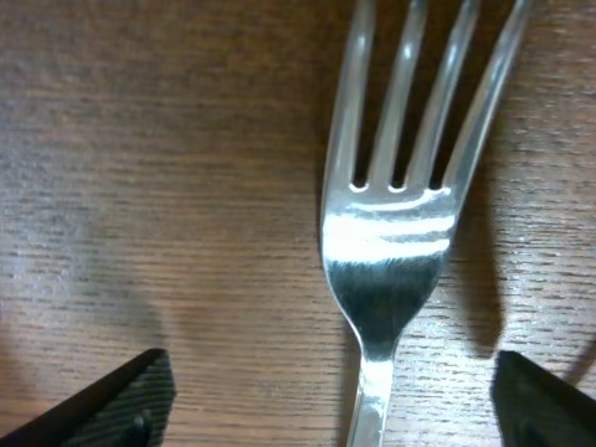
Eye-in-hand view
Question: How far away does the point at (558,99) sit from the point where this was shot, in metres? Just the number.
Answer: 0.065

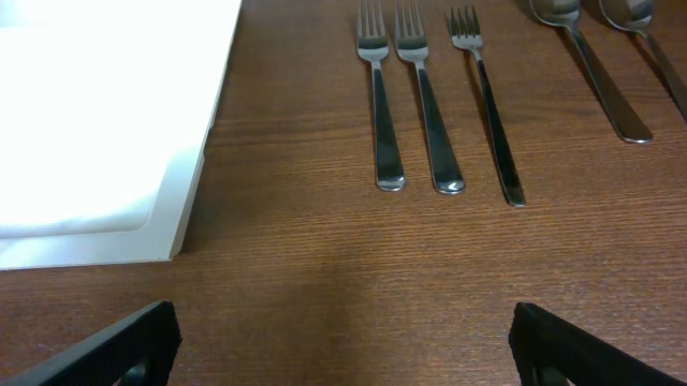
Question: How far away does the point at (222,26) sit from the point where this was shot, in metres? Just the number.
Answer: 0.251

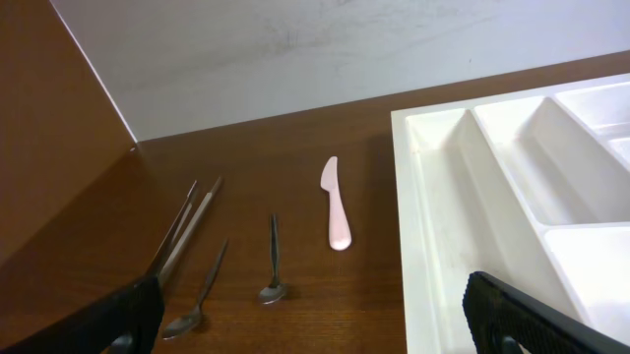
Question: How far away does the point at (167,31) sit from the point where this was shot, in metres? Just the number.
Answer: 0.562

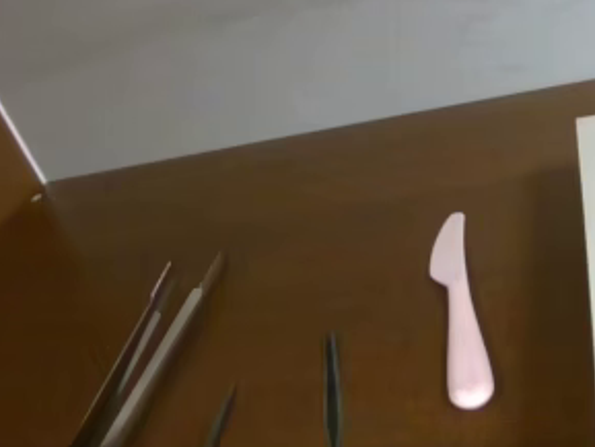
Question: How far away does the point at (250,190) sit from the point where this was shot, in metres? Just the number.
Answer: 0.577

